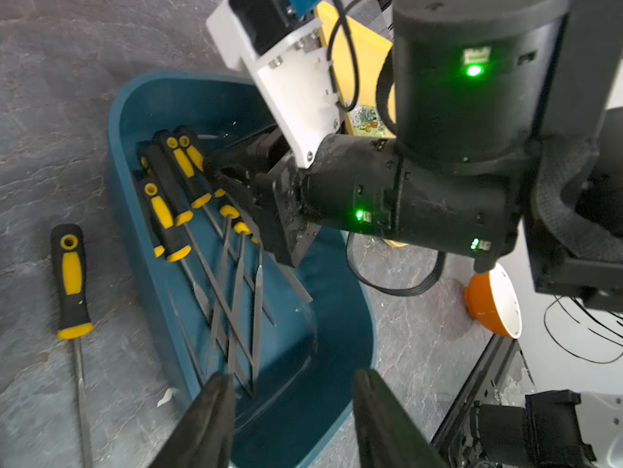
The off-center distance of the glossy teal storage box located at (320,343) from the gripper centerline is 2.5 centimeters to the right.
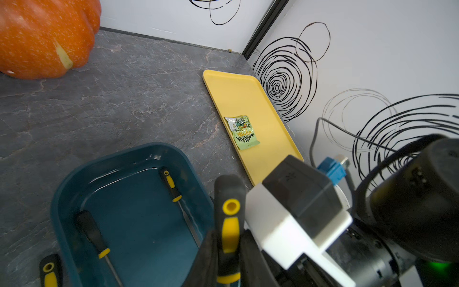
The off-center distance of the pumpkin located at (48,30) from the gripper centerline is 23.1 centimeters to the left.
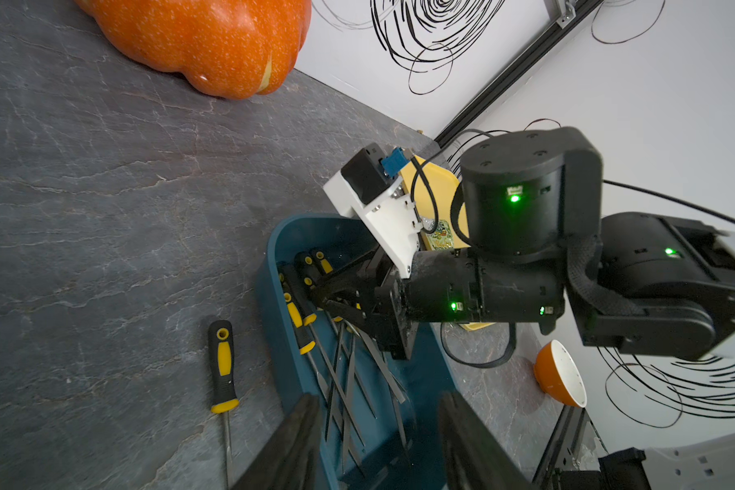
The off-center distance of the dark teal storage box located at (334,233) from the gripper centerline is 5.0 centimeters to the left.
